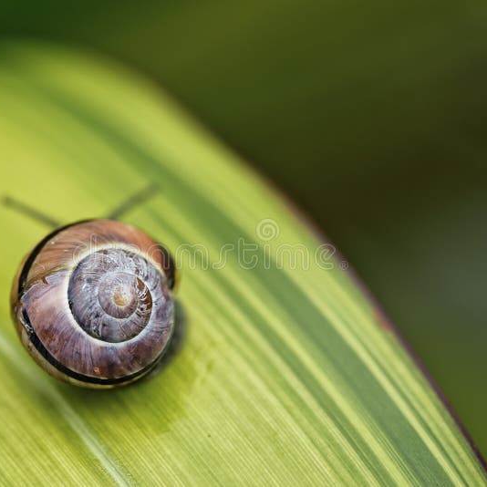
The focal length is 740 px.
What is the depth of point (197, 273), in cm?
10.0
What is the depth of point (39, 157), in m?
0.111
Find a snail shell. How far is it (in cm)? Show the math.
Pixel: (95, 304)
Opposite edges: (75, 384), (115, 222)
Size in the image = √((115 − 75)² + (384 − 222)²) = 167 px
True size ≈ 2.0 cm
Depth = focal length × true size / size in the image = 740 × 2.0 / 167 = 8.9 cm
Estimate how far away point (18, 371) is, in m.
0.094
